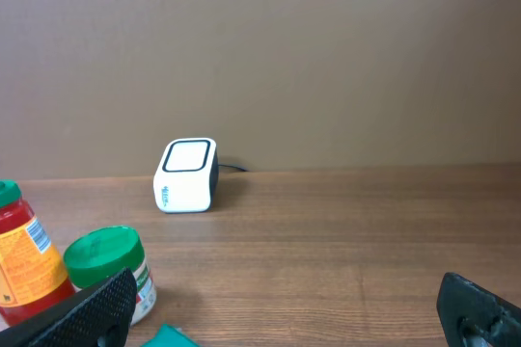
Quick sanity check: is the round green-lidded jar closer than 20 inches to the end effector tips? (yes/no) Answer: Yes
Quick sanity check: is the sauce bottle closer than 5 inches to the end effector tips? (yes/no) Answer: No
